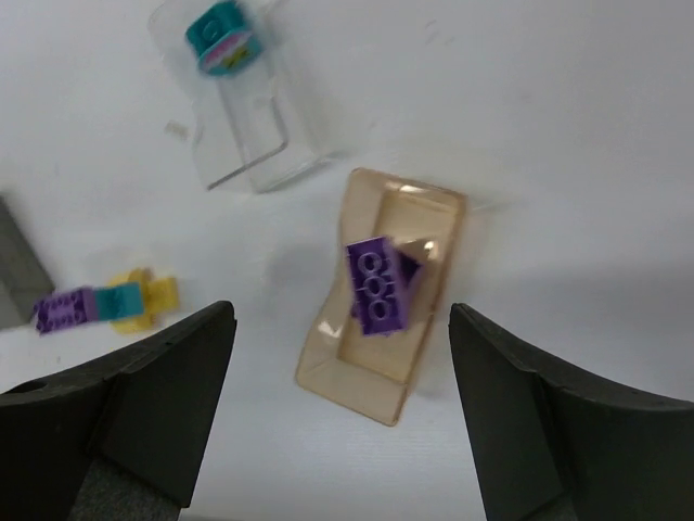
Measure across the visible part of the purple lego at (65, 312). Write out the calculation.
Physical size ≈ 2.9 cm
Edges: (61, 293), (69, 326)
Size in pixels = √((69 − 61)² + (326 − 293)²) = 34 px
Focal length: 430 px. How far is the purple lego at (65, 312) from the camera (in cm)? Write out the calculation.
Distance = focal length × physical size ÷ size in pixels = 430 × 2.9 ÷ 34 = 36.7 cm
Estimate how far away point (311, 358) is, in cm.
37.0
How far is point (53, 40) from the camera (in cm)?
47.5
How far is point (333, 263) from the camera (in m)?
0.36
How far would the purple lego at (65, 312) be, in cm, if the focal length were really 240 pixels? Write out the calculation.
Distance = focal length × physical size ÷ size in pixels = 240 × 2.9 ÷ 34 = 20.5 cm
